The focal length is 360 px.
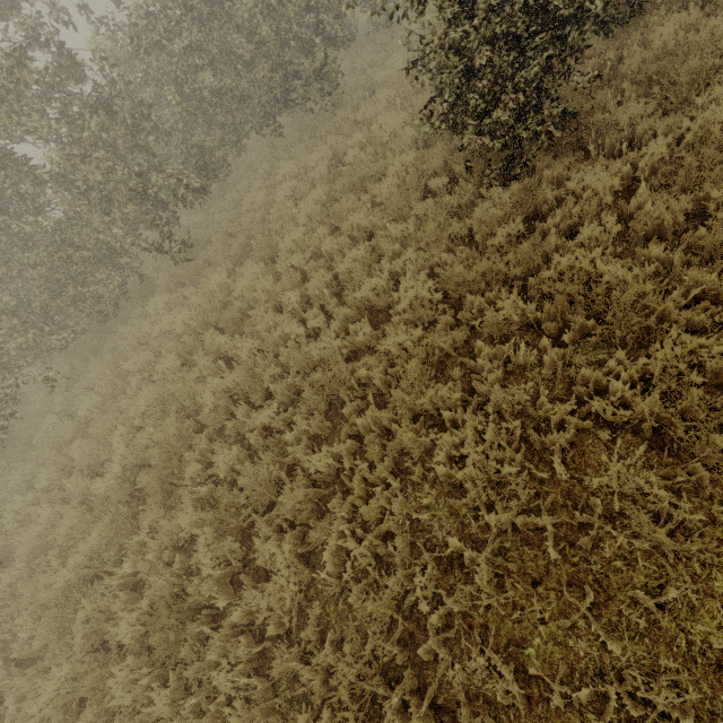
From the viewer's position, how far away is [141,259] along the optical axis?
1094 centimetres

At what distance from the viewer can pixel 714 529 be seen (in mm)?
2971

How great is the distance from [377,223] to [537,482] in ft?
17.3

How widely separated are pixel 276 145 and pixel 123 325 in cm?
724

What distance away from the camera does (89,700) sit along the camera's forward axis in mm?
4688

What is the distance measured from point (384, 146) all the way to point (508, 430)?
758 cm

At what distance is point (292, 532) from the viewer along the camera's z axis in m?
4.47

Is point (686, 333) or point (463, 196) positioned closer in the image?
point (686, 333)

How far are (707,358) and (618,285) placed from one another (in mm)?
1182

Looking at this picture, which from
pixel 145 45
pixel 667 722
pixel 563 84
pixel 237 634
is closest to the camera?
pixel 667 722

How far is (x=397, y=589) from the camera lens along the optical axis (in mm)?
3568

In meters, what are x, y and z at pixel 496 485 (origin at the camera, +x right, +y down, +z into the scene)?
(1.46, 1.33, 3.90)

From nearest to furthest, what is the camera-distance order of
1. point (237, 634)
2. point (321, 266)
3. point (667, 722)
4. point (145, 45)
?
1. point (667, 722)
2. point (237, 634)
3. point (321, 266)
4. point (145, 45)

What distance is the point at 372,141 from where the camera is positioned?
29.8ft

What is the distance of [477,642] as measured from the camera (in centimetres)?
318

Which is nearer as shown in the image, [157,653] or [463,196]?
[157,653]

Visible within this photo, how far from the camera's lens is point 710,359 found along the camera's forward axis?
10.9ft

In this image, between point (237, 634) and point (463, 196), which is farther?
point (463, 196)

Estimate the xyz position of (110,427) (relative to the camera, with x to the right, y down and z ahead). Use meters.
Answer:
(-5.42, 1.43, 7.80)

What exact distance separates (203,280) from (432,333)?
19.5ft

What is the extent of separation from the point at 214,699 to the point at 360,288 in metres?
5.76

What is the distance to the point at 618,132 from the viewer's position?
567 cm

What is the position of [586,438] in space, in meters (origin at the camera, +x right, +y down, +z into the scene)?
(2.33, 0.80, 3.73)
